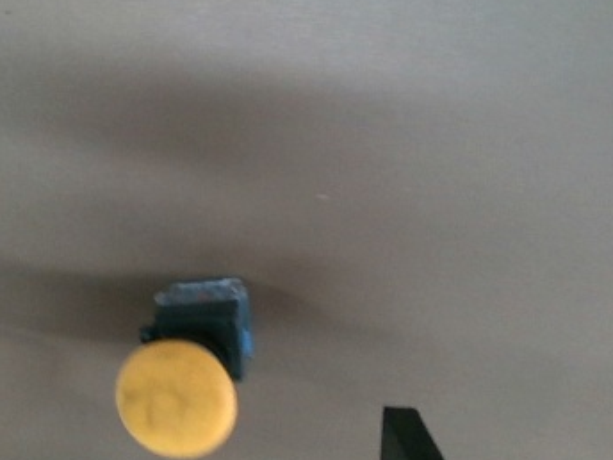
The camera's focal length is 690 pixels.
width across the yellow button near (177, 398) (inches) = 1.5
